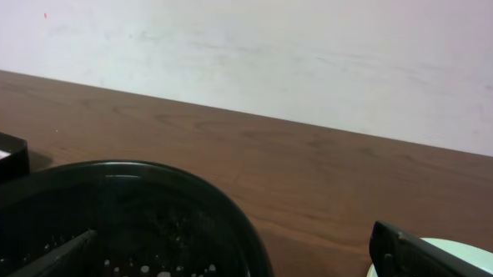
does the small rectangular tray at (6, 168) fall within 70cm of gripper tips
1. No
2. Yes
Answer:
2
